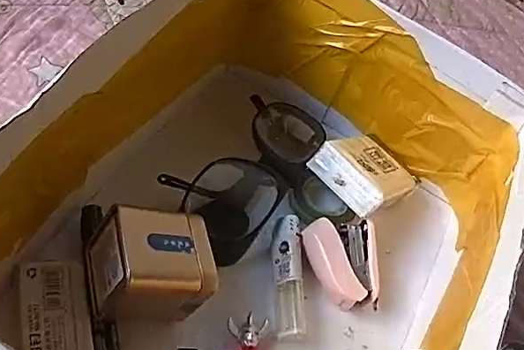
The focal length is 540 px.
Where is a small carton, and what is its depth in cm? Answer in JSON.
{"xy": [359, 169], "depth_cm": 34.4}
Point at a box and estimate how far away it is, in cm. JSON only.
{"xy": [158, 96], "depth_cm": 33.9}
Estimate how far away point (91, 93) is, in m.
0.259
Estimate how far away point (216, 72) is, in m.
0.405
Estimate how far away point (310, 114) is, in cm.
41.8
